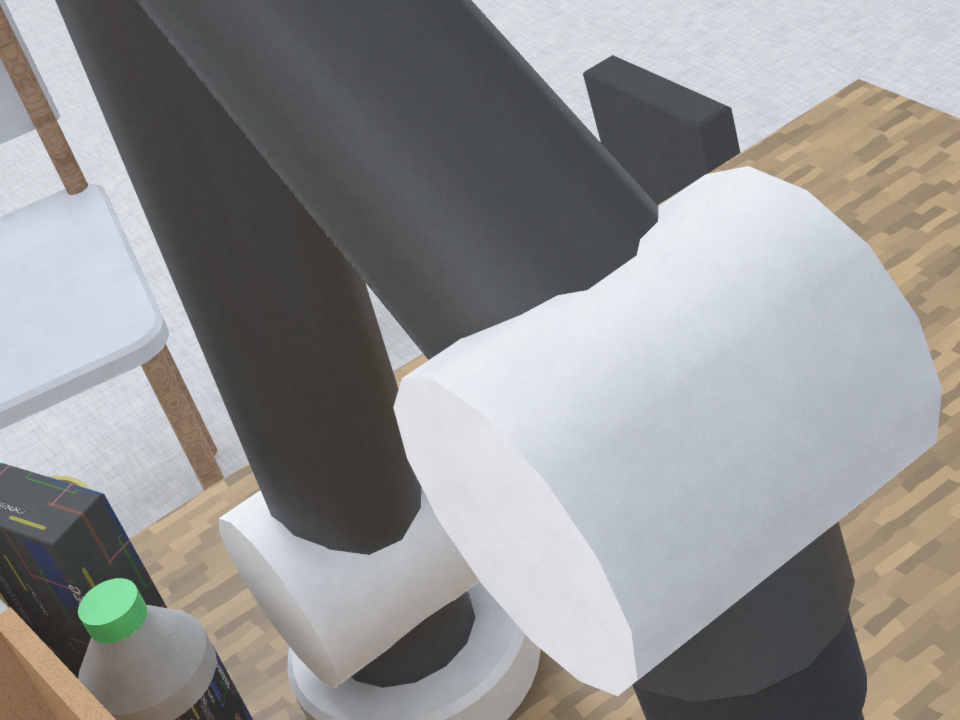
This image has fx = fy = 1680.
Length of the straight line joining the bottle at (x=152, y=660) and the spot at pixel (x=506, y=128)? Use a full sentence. The segment joining the bottle at (x=152, y=660) and the spot at pixel (x=506, y=128) has a length of 43.9 centimeters.
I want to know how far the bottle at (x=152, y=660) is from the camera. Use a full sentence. The distance from the camera to the bottle at (x=152, y=660) is 80.8 centimeters.
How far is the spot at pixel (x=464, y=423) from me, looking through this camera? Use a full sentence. The spot at pixel (x=464, y=423) lies at roughly 42.5 centimeters from the camera.
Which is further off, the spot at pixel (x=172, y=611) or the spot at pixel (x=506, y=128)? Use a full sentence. Checking the spot at pixel (x=172, y=611) against the spot at pixel (x=506, y=128), the farther from the camera turns out to be the spot at pixel (x=172, y=611).
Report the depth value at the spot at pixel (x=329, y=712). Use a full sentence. The distance between the lens and the spot at pixel (x=329, y=712) is 86.0 centimeters.
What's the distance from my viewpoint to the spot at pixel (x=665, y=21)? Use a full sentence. The spot at pixel (x=665, y=21) is at a depth of 302.3 centimeters.
